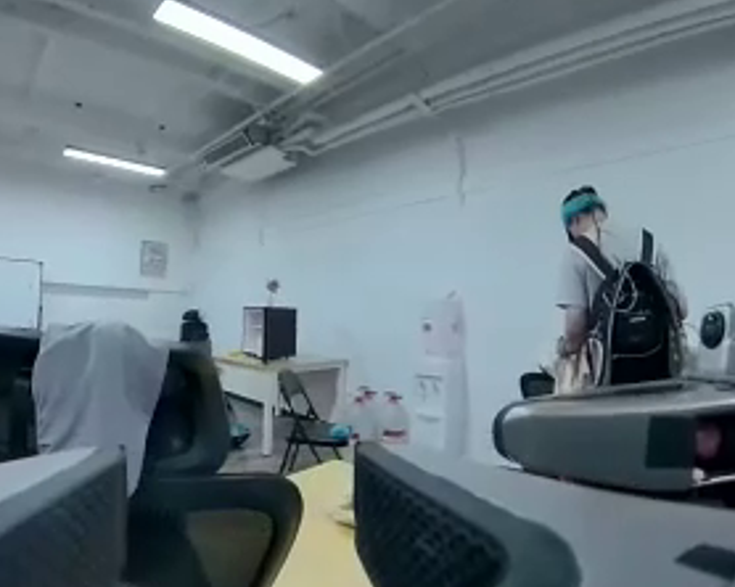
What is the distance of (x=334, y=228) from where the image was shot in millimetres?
4236

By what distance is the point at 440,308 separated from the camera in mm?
3424

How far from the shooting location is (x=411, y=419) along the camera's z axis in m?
3.530

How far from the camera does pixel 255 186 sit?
496.4 cm

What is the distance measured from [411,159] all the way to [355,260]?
1.119 meters

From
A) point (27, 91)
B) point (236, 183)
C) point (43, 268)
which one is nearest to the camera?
point (27, 91)

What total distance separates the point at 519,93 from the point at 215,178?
403.5 centimetres

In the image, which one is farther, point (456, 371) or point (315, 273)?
point (315, 273)

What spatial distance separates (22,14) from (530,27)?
13.227 ft

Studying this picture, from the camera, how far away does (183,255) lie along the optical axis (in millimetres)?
5519

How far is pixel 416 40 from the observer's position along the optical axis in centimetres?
312.7

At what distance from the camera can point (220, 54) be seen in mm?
3032

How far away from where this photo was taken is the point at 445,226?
11.649 feet

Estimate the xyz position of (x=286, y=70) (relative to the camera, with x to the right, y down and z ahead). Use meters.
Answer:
(-0.495, -1.570, 2.514)

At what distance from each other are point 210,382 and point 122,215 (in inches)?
215.72

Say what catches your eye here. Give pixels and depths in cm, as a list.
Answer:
- garment (99, 392): 25.9 cm

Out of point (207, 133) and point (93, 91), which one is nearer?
point (93, 91)

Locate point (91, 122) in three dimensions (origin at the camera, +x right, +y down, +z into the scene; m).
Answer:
(-3.144, -2.010, 3.632)
